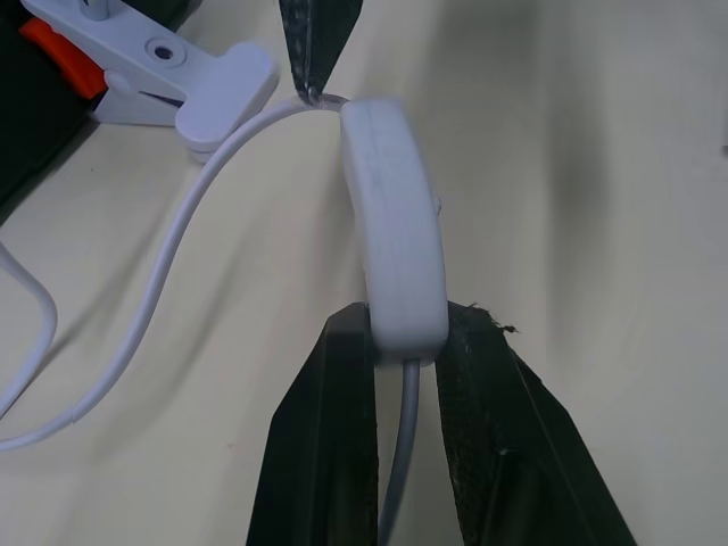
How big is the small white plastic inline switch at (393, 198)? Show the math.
True size ≈ 5.2 cm
Edge pixels: (377, 99), (421, 361)
Apparent size = √((421 − 377)² + (361 − 99)²) = 266 px
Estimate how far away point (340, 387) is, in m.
0.07
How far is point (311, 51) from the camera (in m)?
0.09
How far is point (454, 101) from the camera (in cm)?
20.0
